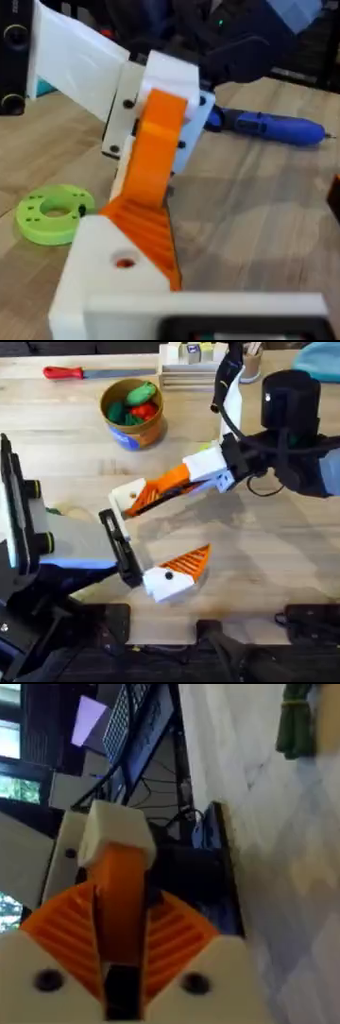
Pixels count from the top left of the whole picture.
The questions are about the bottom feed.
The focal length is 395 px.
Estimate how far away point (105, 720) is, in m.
1.68
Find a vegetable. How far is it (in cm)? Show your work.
Location: (296, 723)
Opposite edges: (280, 722), (314, 722)
Apparent size = 314 - 280 = 34 px
Physical size ≈ 3.1 cm
Distance from the camera = focal length · physical size / apparent size = 395 · 3.1 / 34 = 36.0 cm
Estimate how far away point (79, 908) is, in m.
0.18
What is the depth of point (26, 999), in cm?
13.4
